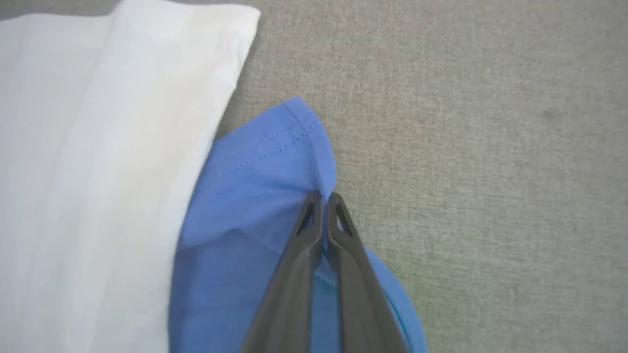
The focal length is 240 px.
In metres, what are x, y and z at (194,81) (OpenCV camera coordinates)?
(-0.061, -0.048, 0.121)

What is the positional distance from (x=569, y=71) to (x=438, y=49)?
2.89 inches

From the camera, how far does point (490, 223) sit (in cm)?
11.2

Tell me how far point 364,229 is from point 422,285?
35 millimetres

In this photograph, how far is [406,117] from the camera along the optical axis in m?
0.12

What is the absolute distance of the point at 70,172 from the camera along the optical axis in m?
0.12

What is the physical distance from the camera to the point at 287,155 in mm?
111

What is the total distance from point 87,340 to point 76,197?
0.213 feet

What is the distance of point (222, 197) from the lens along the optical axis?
0.11 m

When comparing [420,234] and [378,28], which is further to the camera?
[378,28]

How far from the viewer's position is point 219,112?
11.8cm

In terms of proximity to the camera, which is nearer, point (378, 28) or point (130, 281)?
point (130, 281)

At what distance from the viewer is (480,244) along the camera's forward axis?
0.11 meters

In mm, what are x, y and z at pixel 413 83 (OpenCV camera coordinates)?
(51, -48, 125)

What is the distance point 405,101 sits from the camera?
123 mm

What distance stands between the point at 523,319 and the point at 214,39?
0.20 m

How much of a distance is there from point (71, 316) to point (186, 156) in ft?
0.28

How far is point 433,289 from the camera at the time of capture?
0.11 metres

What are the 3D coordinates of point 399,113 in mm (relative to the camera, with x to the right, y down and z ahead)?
(42, -32, 122)
